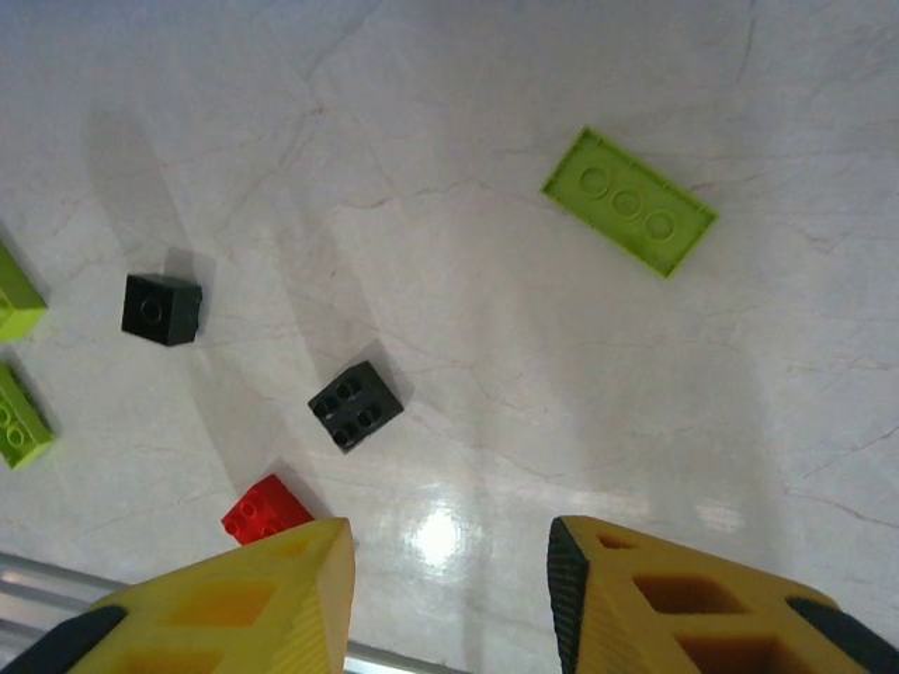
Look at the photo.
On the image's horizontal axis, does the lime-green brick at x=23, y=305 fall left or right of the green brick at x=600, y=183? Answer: left
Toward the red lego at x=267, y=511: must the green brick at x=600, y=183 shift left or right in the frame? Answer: left
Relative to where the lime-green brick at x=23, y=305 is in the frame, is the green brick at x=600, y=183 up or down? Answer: up
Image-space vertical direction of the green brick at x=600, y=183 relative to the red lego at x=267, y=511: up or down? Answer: up
